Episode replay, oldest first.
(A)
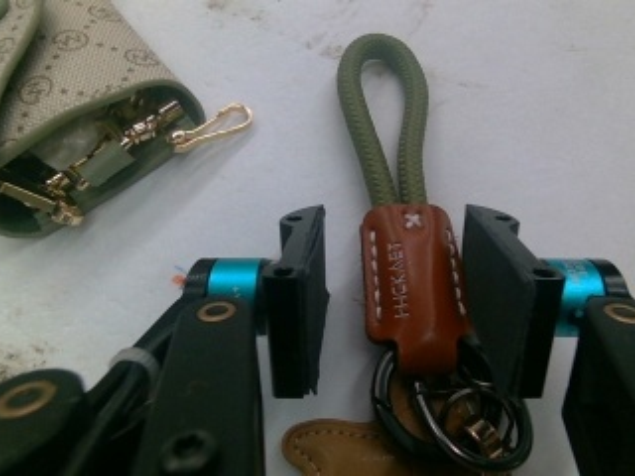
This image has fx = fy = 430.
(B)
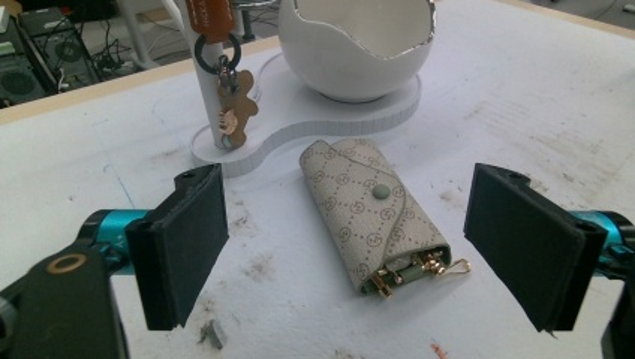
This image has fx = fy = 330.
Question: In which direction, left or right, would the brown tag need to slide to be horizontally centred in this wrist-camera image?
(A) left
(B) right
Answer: (B)

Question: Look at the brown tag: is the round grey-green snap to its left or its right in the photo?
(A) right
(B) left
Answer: (A)

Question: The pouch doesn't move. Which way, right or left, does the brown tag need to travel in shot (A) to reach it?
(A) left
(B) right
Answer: (A)

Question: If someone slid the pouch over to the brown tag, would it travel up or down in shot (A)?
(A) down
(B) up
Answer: (A)

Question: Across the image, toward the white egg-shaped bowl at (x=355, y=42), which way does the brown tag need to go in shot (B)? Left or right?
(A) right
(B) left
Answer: (A)

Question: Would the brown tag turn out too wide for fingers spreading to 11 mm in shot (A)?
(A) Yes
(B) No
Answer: (A)

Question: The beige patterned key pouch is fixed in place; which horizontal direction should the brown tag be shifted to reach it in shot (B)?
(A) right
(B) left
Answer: (A)

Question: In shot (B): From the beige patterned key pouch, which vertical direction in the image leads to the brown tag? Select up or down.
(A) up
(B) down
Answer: (A)

